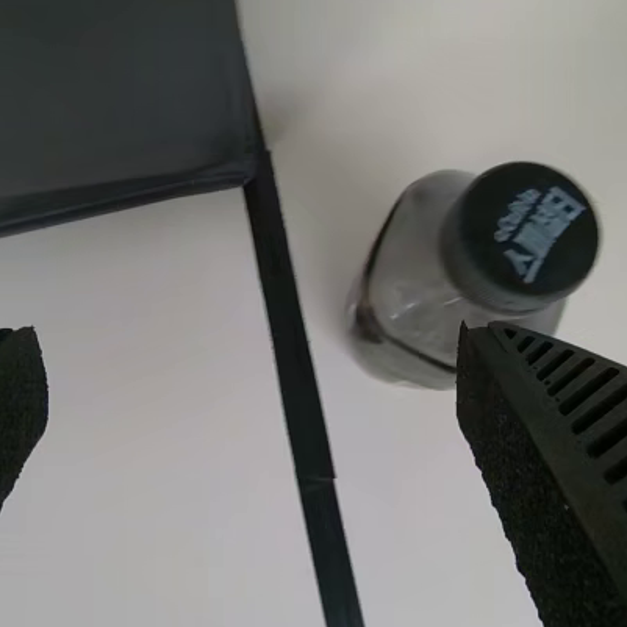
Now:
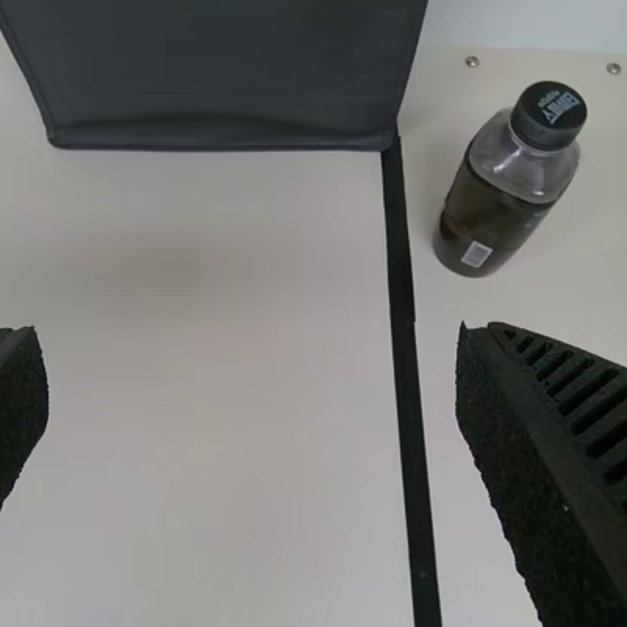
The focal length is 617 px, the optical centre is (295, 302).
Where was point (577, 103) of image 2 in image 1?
[574, 216]
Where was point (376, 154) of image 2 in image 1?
[236, 192]
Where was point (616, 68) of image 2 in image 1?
out of view
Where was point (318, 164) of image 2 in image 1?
[146, 231]
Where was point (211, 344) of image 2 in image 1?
[29, 590]
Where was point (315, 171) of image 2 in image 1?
[142, 244]
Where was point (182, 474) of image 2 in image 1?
out of view
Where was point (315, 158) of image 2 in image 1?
[139, 220]
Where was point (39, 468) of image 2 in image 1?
out of view
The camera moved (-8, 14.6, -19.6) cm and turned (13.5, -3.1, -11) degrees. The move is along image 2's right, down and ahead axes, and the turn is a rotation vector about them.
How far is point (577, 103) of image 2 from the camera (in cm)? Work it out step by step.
In image 1: (574, 216)
Lens distortion: small
Without the rotation = (574, 216) rotated by (-13.5, 3.1, 11) degrees = (614, 421)
Disparity in y = 421 − 103 = 318 px
Pixels from centre = 421 − 302 = 119 px
Depth = (focal length × move down − pixels from centre × move ahead) ÷ disparity = (617 × 14.6 − 119 × (-19.6)) ÷ 318 = (9008.2 − (-2332.4)) ÷ 318 = 11340.6 ÷ 318 = 35.7 cm
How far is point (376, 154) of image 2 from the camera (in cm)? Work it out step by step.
In image 1: (236, 192)
Lens distortion: small
Without the rotation = (236, 192) rotated by (-13.5, 3.1, 11) degrees = (278, 332)
Disparity in y = 332 − 154 = 178 px
Pixels from centre = 332 − 302 = 30 px
Depth = (focal length × move down − pixels from centre × move ahead) ÷ disparity = (617 × 14.6 − 30 × (-19.6)) ÷ 178 = (9008.2 − (-588)) ÷ 178 = 9596.2 ÷ 178 = 53.9 cm
